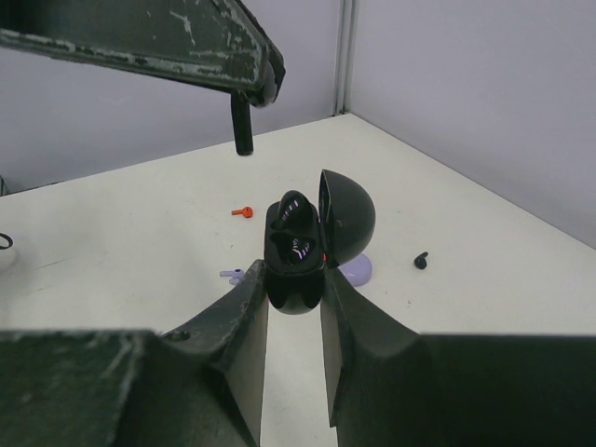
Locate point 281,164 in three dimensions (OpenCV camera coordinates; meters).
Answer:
(-0.032, -0.112, 0.661)

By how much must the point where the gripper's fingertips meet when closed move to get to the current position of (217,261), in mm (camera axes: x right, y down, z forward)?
(-104, 27, 315)

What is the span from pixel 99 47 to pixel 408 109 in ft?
2.35

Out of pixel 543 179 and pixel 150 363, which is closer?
pixel 150 363

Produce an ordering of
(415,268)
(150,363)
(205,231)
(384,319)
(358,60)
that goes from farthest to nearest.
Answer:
(358,60) → (205,231) → (415,268) → (384,319) → (150,363)

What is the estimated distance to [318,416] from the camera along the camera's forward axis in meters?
0.32

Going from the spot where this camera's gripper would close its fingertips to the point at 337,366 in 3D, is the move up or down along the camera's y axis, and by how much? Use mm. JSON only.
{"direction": "down", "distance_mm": 17}

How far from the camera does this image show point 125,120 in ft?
2.23

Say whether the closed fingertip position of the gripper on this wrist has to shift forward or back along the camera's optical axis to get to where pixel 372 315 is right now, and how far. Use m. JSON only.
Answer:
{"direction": "back", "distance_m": 0.059}

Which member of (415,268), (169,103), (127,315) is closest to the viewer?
(127,315)

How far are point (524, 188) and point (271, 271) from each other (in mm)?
591

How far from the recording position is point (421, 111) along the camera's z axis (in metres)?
0.70

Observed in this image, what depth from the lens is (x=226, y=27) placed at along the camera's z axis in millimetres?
95

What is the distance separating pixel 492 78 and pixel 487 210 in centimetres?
20.8

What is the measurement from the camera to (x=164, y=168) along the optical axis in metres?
0.64

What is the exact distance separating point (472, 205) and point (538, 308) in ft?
0.67

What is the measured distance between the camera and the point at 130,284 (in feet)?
1.41

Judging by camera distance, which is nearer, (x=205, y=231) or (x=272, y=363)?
(x=272, y=363)

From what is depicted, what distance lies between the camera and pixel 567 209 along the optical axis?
530mm

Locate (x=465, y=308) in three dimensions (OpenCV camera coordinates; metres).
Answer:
(0.190, 0.095, 0.412)

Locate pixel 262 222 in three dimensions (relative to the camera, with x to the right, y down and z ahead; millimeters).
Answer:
(-54, -6, 528)

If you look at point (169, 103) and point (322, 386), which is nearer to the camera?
point (322, 386)

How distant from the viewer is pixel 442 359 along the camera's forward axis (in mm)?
35

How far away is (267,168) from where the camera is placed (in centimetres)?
64.8

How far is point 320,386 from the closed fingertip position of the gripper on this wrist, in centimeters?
23.2

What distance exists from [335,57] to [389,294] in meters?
0.63

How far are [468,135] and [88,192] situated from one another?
0.65 m
